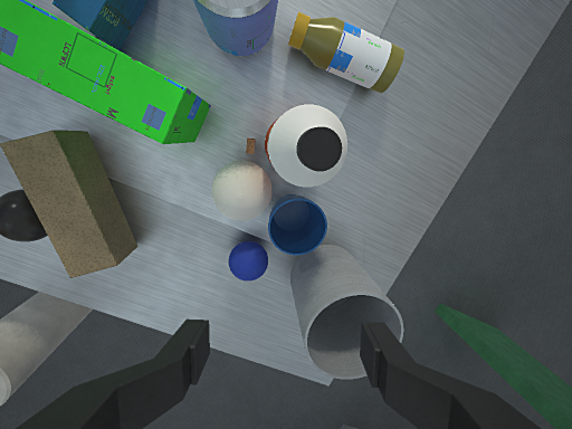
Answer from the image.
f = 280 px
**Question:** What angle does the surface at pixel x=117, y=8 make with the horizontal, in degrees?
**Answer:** 90

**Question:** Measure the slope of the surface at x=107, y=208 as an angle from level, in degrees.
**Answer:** 90

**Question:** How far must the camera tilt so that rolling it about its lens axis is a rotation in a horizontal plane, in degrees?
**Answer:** 16

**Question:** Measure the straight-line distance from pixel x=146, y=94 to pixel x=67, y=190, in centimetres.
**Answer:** 15

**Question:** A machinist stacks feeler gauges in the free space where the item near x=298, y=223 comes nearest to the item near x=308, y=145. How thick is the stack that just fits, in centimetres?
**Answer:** 2

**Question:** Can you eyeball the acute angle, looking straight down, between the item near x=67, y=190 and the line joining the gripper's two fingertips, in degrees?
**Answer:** 75

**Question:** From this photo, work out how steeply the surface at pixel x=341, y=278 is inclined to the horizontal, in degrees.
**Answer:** 90

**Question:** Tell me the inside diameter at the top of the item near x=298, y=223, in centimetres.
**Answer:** 6

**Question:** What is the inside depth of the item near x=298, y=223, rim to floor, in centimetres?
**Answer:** 6

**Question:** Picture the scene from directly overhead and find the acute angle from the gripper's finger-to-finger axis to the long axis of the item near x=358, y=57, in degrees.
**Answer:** 18

